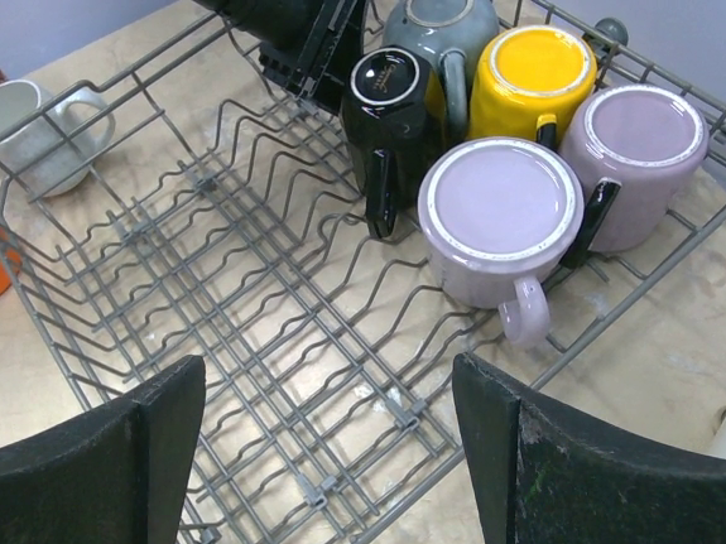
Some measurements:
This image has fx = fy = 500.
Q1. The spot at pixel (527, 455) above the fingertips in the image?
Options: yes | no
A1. no

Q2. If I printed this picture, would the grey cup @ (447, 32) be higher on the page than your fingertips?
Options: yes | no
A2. yes

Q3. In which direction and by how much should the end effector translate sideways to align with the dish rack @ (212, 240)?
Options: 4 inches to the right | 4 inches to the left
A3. 4 inches to the left

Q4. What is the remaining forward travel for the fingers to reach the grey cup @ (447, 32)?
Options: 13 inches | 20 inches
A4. 13 inches

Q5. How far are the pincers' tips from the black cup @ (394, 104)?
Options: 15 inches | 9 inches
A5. 9 inches

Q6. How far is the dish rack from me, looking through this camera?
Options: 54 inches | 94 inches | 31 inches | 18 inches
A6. 18 inches

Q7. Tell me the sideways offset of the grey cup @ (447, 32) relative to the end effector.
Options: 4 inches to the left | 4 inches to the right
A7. 4 inches to the right

